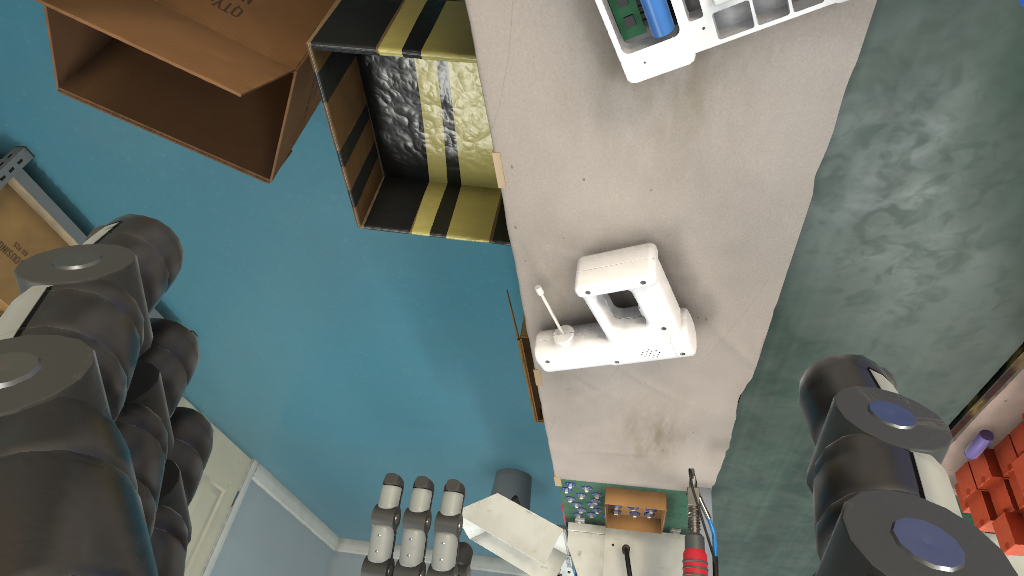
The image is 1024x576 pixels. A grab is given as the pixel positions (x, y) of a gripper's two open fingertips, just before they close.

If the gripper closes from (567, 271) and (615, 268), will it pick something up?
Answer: No

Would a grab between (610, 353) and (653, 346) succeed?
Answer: No

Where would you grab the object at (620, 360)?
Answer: [[581, 299], [625, 295]]

